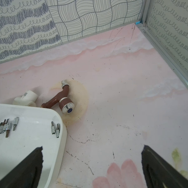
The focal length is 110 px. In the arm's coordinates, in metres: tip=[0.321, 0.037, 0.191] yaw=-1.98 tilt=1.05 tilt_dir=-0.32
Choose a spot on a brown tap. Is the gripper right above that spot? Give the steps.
Brown tap: pixel (62, 99)
Going straight down, the gripper lands at: (102, 160)
Offset right in the picture ≈ -0.101 m
Offset up in the picture ≈ 0.135 m
Picture right, in the arm's axes = (cos(yaw), sin(yaw)) = (cos(-1.98), sin(-1.98)) = (-0.398, -0.917)
Picture up, in the arm's axes = (-sin(yaw), cos(yaw)) = (0.917, -0.398)
Move = offset right × picture right + offset up × picture up = -0.101 × (-0.398, -0.917) + 0.135 × (0.917, -0.398) = (0.164, 0.039) m
Goal = tip + move = (0.321, 0.037) + (0.164, 0.039) = (0.485, 0.076) m
Length of the move = √(0.164² + 0.039²) = 0.169 m
Lined up (within 0.02 m)? 0.169 ≥ 0.02, so no
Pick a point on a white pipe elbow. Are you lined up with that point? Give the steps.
White pipe elbow: pixel (26, 97)
Going straight down, the gripper lands at: (102, 160)
Offset right in the picture ≈ -0.214 m
Offset up in the picture ≈ 0.145 m
Picture right, in the arm's axes = (cos(yaw), sin(yaw)) = (cos(-1.98), sin(-1.98)) = (-0.398, -0.917)
Picture up, in the arm's axes = (-sin(yaw), cos(yaw)) = (0.917, -0.398)
Move = offset right × picture right + offset up × picture up = -0.214 × (-0.398, -0.917) + 0.145 × (0.917, -0.398) = (0.218, 0.139) m
Goal = tip + move = (0.321, 0.037) + (0.218, 0.139) = (0.539, 0.176) m
Length of the move = √(0.218² + 0.139²) = 0.259 m
Lined up (within 0.02 m)? 0.259 ≥ 0.02, so no
